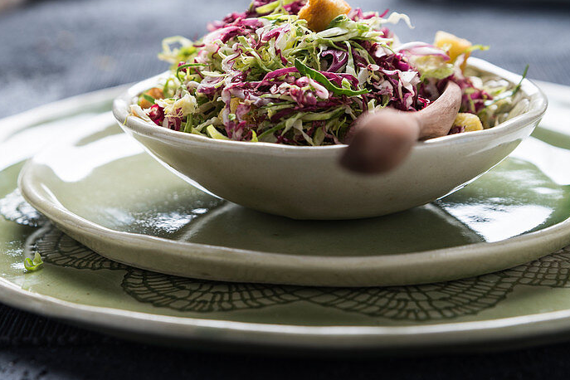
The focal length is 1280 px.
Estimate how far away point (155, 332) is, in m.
0.383
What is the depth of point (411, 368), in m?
0.393
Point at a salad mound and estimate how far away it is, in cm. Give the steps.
Location: (309, 74)
Edge pixels: (137, 98), (514, 87)
Size in the image = sqrt((514 - 137)^2 + (98 - 87)^2) = 377 px
Actual size: about 13.9 cm
Depth = focal length * actual size / size in the image = 1280 * 13.9 / 377 = 47.2 cm
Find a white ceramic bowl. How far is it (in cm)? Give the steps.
Location: (320, 165)
Edge pixels: (123, 129), (536, 124)
Size in the image = sqrt((536 - 123)^2 + (129 - 124)^2) = 413 px
Actual size: about 14.0 cm
Depth = focal length * actual size / size in the image = 1280 * 14.0 / 413 = 43.4 cm
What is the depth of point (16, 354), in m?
0.412
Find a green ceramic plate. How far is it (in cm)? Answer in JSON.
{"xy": [325, 251], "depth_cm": 43.2}
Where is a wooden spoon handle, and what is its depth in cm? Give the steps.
Location: (398, 133)
Edge pixels: (340, 163), (460, 100)
Size in the image = sqrt((460 - 340)^2 + (163 - 100)^2) = 136 px
Actual size: about 4.1 cm
Depth = focal length * actual size / size in the image = 1280 * 4.1 / 136 = 38.6 cm
